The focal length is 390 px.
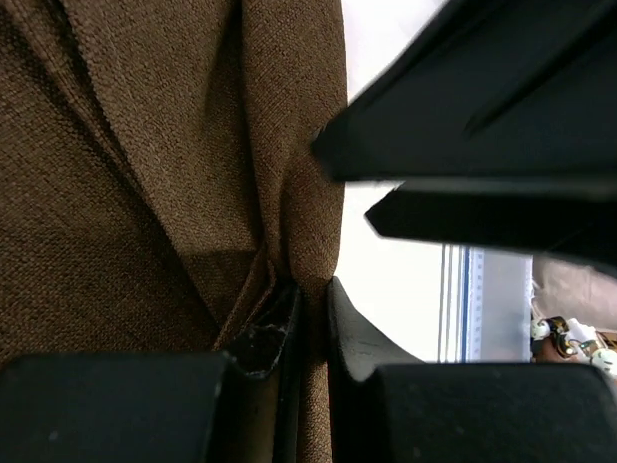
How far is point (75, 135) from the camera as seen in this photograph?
0.10 m

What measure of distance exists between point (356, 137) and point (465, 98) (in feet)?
0.08

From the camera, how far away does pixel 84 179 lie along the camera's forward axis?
0.10m

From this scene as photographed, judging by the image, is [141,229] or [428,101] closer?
[428,101]

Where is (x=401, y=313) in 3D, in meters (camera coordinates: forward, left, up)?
(0.252, -0.060, -0.053)

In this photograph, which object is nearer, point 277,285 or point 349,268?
point 277,285

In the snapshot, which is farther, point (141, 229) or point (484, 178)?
point (141, 229)

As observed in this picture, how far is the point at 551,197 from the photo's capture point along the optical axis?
13.6cm

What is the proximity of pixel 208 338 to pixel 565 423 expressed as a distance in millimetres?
114

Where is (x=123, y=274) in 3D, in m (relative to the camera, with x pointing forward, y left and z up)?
(0.109, 0.051, -0.012)

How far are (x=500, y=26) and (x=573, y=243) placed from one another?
8.2 centimetres

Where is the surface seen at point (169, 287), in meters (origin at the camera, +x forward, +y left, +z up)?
(0.120, 0.042, -0.017)

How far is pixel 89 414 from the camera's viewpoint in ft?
0.11

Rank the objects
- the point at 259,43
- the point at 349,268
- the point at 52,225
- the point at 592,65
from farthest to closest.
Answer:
the point at 349,268, the point at 259,43, the point at 52,225, the point at 592,65

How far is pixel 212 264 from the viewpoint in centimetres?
12.4

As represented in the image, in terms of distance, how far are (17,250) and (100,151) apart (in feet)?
0.10

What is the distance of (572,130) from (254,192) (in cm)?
9.6

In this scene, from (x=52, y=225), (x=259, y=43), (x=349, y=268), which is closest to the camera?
(x=52, y=225)

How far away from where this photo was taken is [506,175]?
7.7 centimetres

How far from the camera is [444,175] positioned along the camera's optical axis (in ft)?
0.27

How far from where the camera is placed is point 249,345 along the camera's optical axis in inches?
3.42

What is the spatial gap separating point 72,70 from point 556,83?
10.6 cm

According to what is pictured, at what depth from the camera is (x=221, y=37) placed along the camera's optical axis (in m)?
0.12
